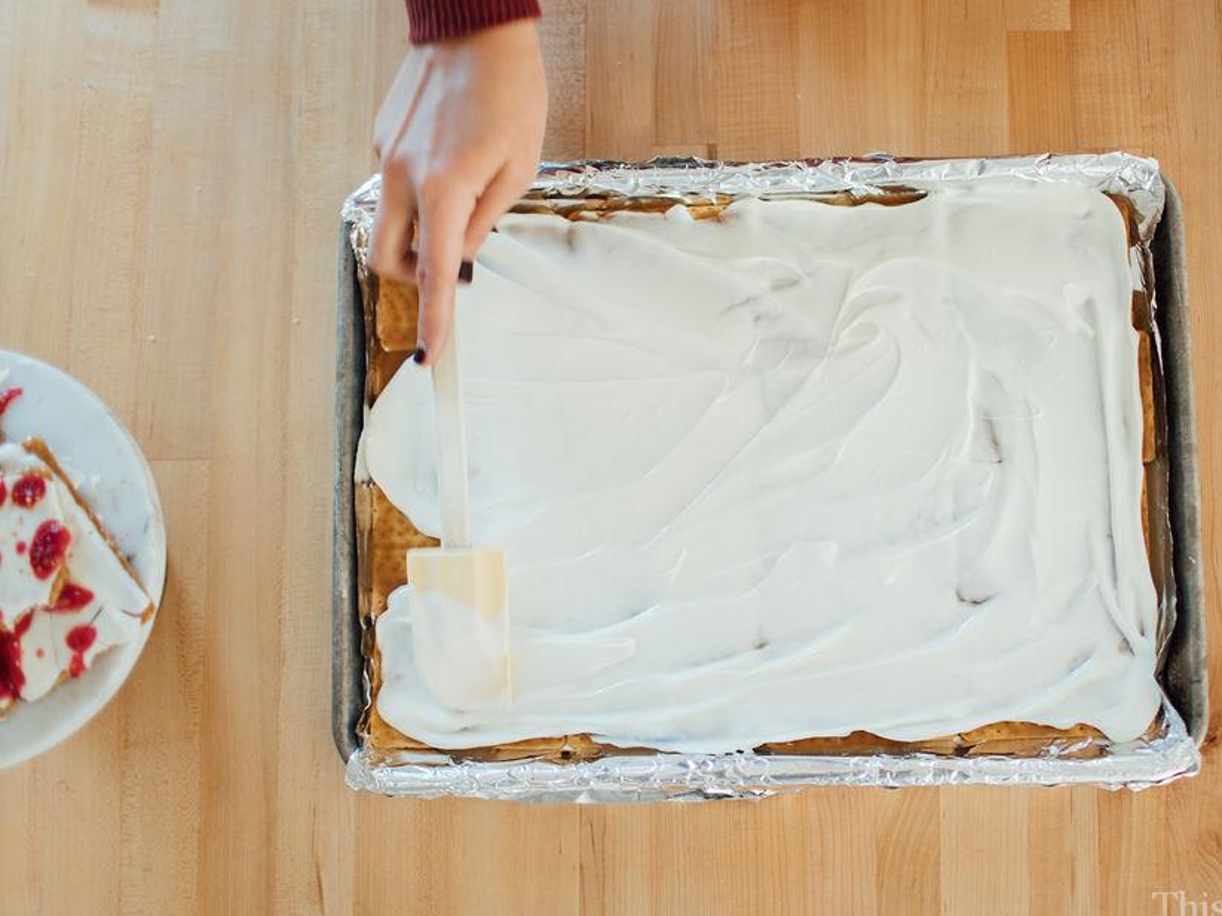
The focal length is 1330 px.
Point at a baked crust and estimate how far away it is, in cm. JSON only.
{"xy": [403, 536], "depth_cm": 70.8}
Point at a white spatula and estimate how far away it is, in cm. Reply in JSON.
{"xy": [458, 572], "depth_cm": 66.8}
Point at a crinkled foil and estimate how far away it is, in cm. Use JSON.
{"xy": [795, 768], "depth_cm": 69.5}
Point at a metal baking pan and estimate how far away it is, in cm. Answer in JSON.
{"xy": [1179, 438], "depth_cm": 70.8}
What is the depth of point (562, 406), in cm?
70.6
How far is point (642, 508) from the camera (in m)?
0.70
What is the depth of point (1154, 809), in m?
0.78
